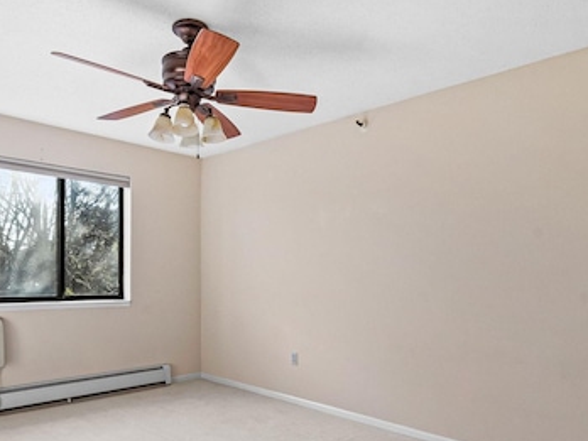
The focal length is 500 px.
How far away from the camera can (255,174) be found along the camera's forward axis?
4661 mm

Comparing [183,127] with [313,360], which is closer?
[183,127]

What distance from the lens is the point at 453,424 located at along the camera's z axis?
3138 mm

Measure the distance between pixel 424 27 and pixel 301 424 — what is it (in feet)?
8.70

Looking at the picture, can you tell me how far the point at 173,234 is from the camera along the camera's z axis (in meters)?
4.96

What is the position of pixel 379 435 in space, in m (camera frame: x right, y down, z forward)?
(0.58, 1.48, 3.34)

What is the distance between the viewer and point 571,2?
2430 mm

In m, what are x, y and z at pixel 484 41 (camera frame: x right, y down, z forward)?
(0.99, -0.92, 2.79)

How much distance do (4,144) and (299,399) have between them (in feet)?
10.2

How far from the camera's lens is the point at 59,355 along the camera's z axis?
4039 millimetres

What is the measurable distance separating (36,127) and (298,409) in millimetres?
3128

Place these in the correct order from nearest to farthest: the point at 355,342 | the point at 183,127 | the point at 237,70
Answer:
1. the point at 183,127
2. the point at 237,70
3. the point at 355,342

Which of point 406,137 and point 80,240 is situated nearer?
point 406,137

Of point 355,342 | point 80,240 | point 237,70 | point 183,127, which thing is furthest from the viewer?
point 80,240

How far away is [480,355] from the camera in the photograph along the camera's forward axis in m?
3.07

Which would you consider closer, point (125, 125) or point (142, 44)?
point (142, 44)

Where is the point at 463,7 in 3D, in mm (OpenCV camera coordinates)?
(775, -967, 2472)

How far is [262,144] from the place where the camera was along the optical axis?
4622 millimetres

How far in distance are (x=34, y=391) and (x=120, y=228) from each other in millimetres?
1622

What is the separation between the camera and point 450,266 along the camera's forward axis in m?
3.27

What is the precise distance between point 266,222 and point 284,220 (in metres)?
0.24

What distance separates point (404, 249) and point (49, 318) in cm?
291

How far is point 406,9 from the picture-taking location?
247cm
